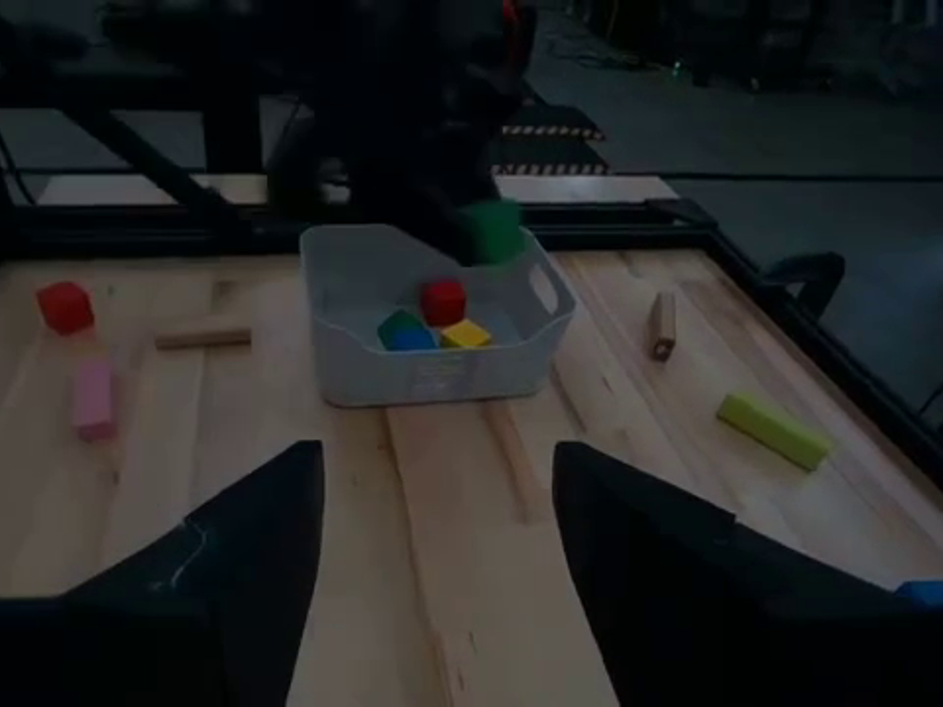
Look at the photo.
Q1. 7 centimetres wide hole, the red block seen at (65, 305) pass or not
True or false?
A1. true

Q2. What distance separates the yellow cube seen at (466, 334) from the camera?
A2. 49.5 centimetres

